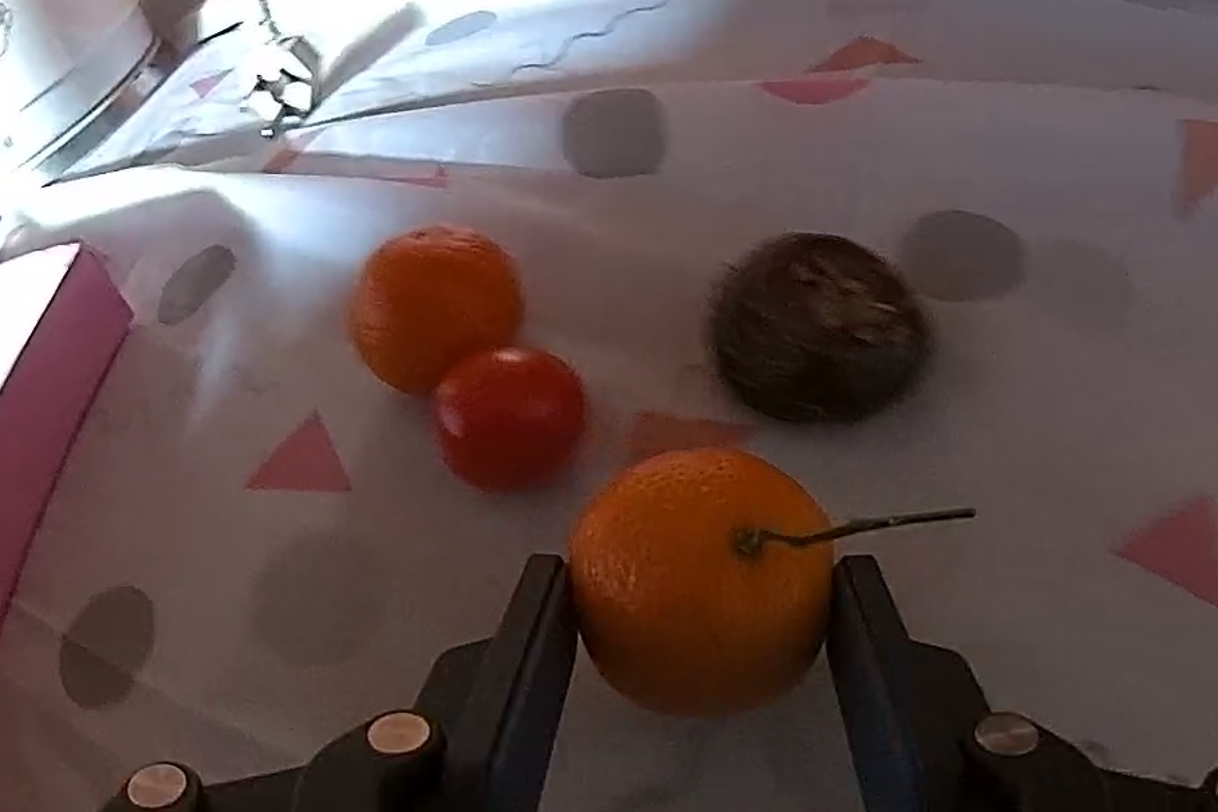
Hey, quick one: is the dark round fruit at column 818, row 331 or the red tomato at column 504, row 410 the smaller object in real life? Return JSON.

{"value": "red tomato"}

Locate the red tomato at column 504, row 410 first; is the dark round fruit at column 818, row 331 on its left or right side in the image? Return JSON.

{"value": "right"}

